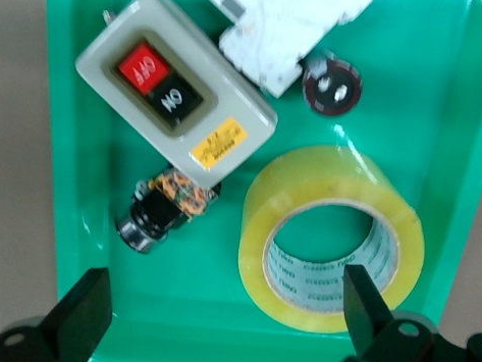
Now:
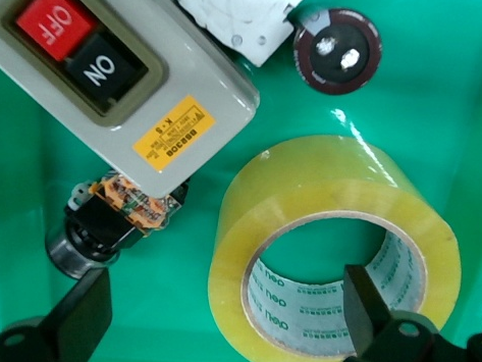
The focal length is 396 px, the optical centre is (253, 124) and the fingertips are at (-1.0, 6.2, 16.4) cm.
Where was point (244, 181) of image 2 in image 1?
[263, 178]
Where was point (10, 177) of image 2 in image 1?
[91, 174]
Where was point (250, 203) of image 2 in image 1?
[268, 194]
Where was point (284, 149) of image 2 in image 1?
[293, 155]
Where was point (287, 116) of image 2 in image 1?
[296, 132]
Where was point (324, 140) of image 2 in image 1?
[323, 148]
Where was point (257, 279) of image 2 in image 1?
[273, 256]
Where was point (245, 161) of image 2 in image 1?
[263, 164]
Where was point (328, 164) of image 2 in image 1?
[326, 165]
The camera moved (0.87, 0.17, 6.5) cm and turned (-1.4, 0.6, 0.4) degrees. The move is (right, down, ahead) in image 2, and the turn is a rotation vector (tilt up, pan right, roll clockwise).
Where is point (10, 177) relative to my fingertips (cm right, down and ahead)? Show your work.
Match in image 1: (91, 174)
Lens distortion: small
Without the rotation = (91, 174) rotated by (1.4, -0.6, -0.4) degrees = (87, 166)
Shift in x = 87 − 10 = 77 px
Pixels from centre = 87 − 253 = -166 px
Depth = (focal length × move right − pixels from centre × move ahead) / shift = (396 × 0.87 − (-166) × 6.5) / 77 = (344.52 − (-1079)) / 77 = 1423.52 / 77 = 18.5 cm
Right of the camera = (x − centre x) × depth / focal length = (10 − 253) × 18.5 / 396 = -11.4 cm
Down from the camera = (y − centre y) × depth / focal length = (177 − 124) × 18.5 / 396 = 2.5 cm
From the fingertips = (right, down, depth) − fingertips = (-11.4, 2.5, 18.5) − (-1.0, 6.2, 16.4) = (-10.4, -3.7, 2.1) cm
Between the fingers? no
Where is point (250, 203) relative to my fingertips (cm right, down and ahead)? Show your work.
Match in image 1: (268, 194)
Lens distortion: small
Without the rotation = (268, 194) rotated by (1.4, -0.6, -0.4) degrees = (264, 184)
Shift in y = 184 − 203 = -19 px
Pixels from centre = 184 − 124 = 60 px
Depth = (focal length × move down − pixels from centre × move ahead) / shift = (396 × 0.17 − 60 × 6.5) / (-19) = (67.32 − 390) / (-19) = -322.68 / (-19) = 17.0 cm
Right of the camera = (x − centre x) × depth / focal length = (250 − 253) × 17.0 / 396 = -0.1 cm
Down from the camera = (y − centre y) × depth / focal length = (203 − 124) × 17.0 / 396 = 3.4 cm
From the fingertips = (right, down, depth) − fingertips = (-0.1, 3.4, 17.0) − (-1.0, 6.2, 16.4) = (0.9, -2.8, 0.6) cm
Between the fingers? no
